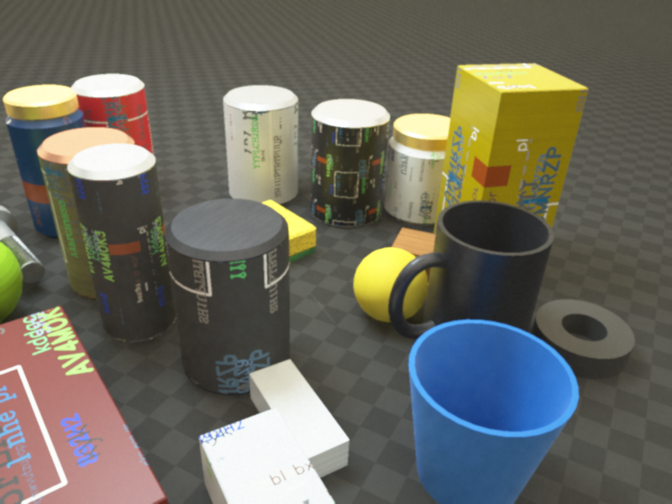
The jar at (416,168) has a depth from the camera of 55 centimetres.
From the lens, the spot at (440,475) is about 30 centimetres away.
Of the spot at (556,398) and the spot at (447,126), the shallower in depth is the spot at (556,398).
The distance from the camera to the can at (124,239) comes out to 37 centimetres.
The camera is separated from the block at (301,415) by 34 centimetres.
